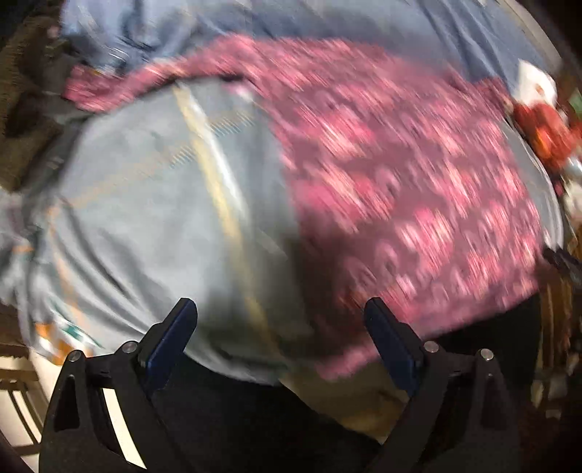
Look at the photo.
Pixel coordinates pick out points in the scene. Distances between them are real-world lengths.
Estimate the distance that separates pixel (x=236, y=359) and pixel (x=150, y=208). 13.4 cm.
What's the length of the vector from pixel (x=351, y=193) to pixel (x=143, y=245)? 16.1 cm.
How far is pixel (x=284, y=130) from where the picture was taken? 16.7 cm.
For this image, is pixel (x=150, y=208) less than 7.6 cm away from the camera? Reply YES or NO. NO.
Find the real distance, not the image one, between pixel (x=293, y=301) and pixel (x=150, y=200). 13.7 cm.
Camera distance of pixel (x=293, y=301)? 14.0 cm.
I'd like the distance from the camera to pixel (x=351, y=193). 15.6 cm.
